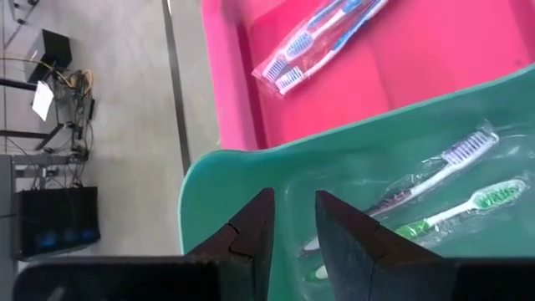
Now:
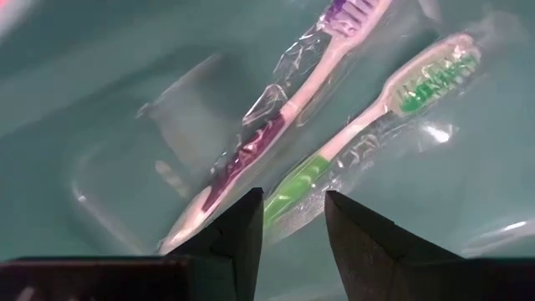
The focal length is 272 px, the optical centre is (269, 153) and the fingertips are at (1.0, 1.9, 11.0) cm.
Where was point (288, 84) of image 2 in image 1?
[419, 176]
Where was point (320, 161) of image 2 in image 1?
[424, 223]
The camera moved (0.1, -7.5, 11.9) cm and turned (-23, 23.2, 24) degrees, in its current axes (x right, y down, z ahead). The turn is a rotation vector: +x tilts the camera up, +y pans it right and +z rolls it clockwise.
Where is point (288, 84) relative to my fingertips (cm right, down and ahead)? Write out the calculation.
Same point in image 1: (419, 176)
Lens distortion: small
Without the rotation = (419, 176) rotated by (23, -23.2, -24) degrees = (278, 30)
Parallax in y = 30 - 84 = -54 px
Pixels from centre = 30 - 153 = -123 px
Depth = (focal length * move down - pixels from centre * move ahead) / parallax = (272 * (-7.5) - (-123) * 11.9) / (-54) = (-2040 - (-1463.7)) / (-54) = -576.3 / (-54) = 10.7 cm
Right of the camera = (x - centre x) * depth / focal length = (288 - 269) * 10.7 / 272 = 0.7 cm
Down from the camera = (y - centre y) * depth / focal length = (84 - 153) * 10.7 / 272 = -2.7 cm
Offset = (right, down, depth) - fingertips = (0.7, -2.7, 10.7) - (1.0, 1.9, 11.0) = (-0.3, -4.6, -0.3) cm
Between the fingers? no
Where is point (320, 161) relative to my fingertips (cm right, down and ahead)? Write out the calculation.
Same point in image 1: (424, 223)
Lens distortion: small
Without the rotation = (424, 223) rotated by (23, -23.2, -24) degrees = (294, 72)
Parallax in y = 72 - 161 = -89 px
Pixels from centre = 72 - 153 = -81 px
Depth = (focal length * move down - pixels from centre * move ahead) / parallax = (272 * (-7.5) - (-81) * 11.9) / (-89) = (-2040 - (-963.9)) / (-89) = -1076.1 / (-89) = 12.1 cm
Right of the camera = (x - centre x) * depth / focal length = (320 - 269) * 12.1 / 272 = 2.3 cm
Down from the camera = (y - centre y) * depth / focal length = (161 - 153) * 12.1 / 272 = 0.4 cm
Offset = (right, down, depth) - fingertips = (2.3, 0.4, 12.1) - (1.0, 1.9, 11.0) = (1.3, -1.5, 1.1) cm
Between the fingers? no
